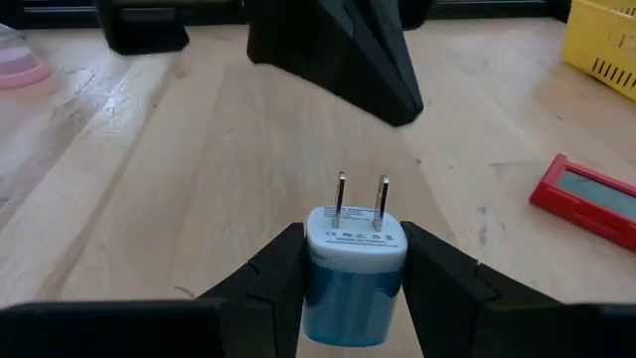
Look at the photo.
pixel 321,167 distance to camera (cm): 20.8
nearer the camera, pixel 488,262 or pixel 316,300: pixel 316,300
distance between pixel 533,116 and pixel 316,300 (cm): 25.5
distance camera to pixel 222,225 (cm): 17.2
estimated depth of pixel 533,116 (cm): 25.9
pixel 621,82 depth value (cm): 27.9
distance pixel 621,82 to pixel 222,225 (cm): 35.1
